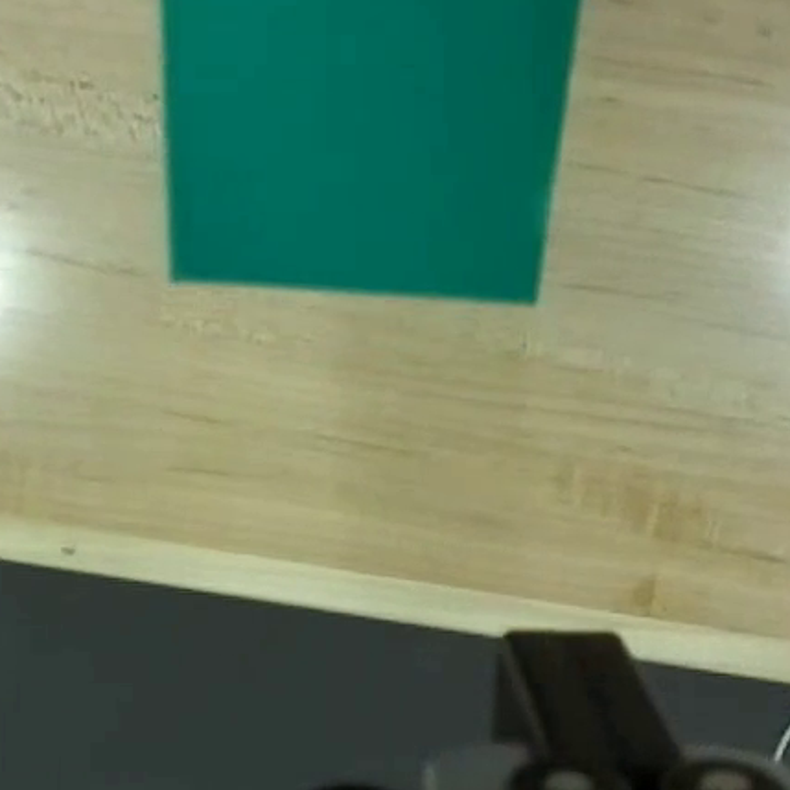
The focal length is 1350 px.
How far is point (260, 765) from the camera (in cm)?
179.1
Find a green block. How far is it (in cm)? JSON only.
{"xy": [363, 30], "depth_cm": 14.3}
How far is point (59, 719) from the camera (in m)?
1.776
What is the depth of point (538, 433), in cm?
41.3
